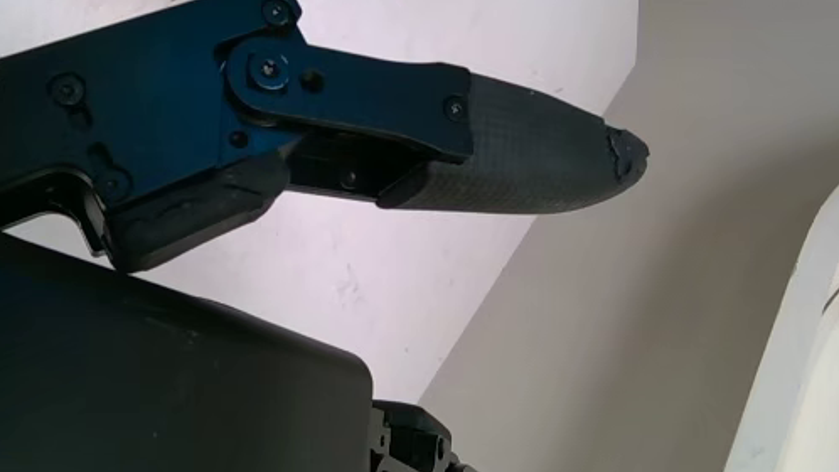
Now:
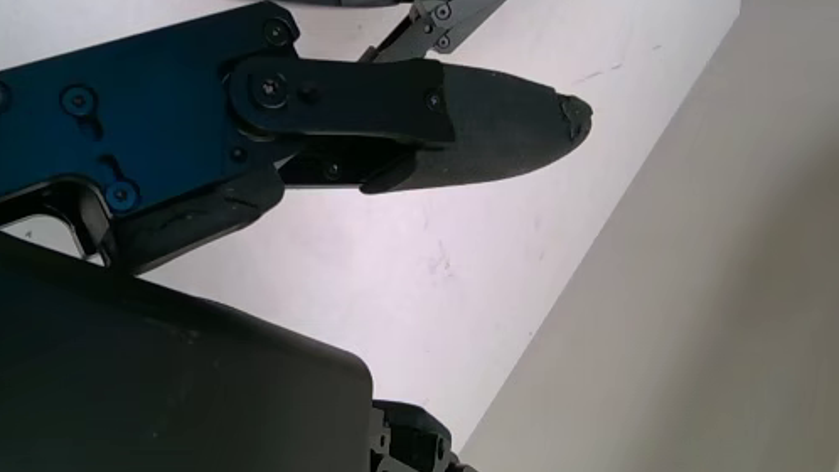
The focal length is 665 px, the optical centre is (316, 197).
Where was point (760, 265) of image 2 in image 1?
[656, 297]
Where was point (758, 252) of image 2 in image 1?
[654, 284]
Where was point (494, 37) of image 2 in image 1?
hidden
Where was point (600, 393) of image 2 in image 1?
[510, 420]
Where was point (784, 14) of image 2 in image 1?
[676, 67]
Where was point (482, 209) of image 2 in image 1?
[391, 235]
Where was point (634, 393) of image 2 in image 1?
[541, 419]
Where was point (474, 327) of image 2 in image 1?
[384, 351]
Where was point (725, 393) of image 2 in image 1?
[624, 418]
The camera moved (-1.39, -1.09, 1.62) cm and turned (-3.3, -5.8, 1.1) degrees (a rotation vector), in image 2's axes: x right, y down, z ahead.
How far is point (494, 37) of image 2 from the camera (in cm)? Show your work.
In image 1: hidden, so can't triangulate
Estimated depth ≈ 44.3 cm
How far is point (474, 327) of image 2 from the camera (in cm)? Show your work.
In image 1: (384, 351)
Lens distortion: small
With the camera's turn undone = (384, 351) rotated by (3.3, 5.8, -1.1) degrees = (454, 311)
Disparity in x = 454 - 474 = -20 px
Pixels from centre = 454 - 316 = 138 px
Depth = (focal length · move right - pixels from centre · move ahead) / disparity = (665 · (-1.39) - 138 · 1.62) / (-20) = (-924.35 - 223.56) / (-20) = -1147.91 / (-20) = 57.4 cm
